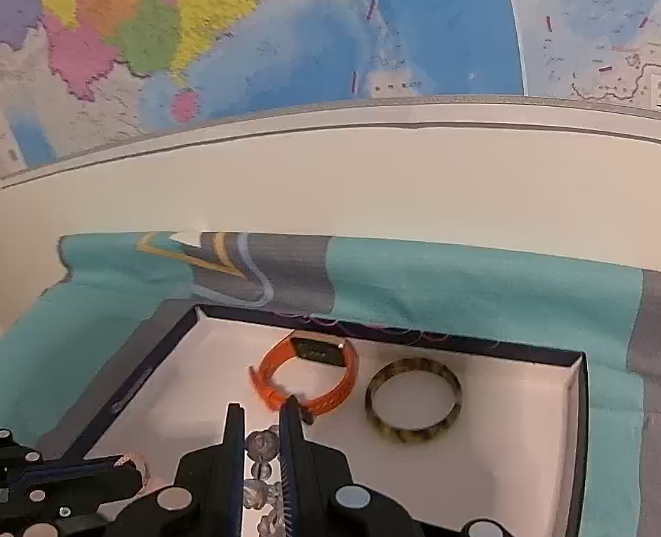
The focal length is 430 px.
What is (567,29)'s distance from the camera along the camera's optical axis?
8.05 inches

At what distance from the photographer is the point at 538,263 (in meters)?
0.291

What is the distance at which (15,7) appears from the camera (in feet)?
1.111

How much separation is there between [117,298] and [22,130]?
0.297m

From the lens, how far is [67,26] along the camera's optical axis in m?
0.336

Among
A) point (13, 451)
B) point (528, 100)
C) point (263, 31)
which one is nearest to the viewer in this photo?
point (13, 451)

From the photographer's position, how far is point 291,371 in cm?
30.2

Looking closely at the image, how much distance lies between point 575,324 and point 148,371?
325mm

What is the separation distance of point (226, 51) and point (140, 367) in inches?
10.13

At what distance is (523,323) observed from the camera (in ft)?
0.994

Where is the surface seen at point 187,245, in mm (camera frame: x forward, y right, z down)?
(428, -147, -25)

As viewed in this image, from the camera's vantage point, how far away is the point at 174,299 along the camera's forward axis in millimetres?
431

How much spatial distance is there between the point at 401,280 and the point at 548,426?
160mm

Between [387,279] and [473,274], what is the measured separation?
0.069 metres

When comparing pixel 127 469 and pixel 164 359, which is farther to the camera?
pixel 164 359

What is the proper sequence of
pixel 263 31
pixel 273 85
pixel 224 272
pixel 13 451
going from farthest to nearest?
pixel 224 272
pixel 273 85
pixel 263 31
pixel 13 451

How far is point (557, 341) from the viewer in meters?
0.293

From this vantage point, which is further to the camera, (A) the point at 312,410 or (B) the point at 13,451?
(A) the point at 312,410

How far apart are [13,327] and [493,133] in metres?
0.570

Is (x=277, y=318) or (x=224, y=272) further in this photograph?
(x=224, y=272)

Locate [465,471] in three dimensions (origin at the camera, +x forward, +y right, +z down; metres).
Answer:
(0.213, 0.079, 0.110)

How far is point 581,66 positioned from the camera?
21.3cm

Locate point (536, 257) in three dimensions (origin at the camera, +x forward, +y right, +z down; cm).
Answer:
(29.3, 15.3, -1.1)
